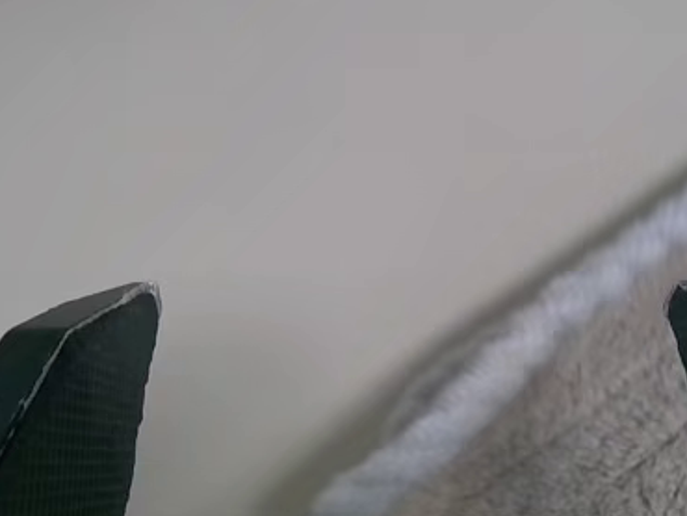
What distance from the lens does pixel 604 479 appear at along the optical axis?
129mm

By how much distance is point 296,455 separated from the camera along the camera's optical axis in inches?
5.74

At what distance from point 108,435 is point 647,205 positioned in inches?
4.98

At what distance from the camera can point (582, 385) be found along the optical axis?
14.0 centimetres

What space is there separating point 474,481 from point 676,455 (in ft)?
0.12

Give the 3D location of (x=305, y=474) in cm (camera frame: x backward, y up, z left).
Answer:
(-14.3, -4.2, 0.7)

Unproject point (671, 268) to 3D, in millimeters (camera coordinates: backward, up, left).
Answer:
(-149, -2, -67)

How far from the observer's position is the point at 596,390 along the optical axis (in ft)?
0.46

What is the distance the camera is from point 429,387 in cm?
14.8

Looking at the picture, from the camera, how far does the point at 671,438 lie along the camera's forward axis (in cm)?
13.0

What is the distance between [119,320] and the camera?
0.09 meters

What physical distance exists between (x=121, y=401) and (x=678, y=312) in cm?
7.4

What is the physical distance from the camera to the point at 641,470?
129 millimetres

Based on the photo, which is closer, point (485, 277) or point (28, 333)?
point (28, 333)

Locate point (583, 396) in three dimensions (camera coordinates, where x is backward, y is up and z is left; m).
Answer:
(-0.139, -0.026, -0.045)

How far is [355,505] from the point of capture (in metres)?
0.14

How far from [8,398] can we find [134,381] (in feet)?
0.09

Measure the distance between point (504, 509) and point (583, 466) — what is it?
0.054ft

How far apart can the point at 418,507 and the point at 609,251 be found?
0.07 m
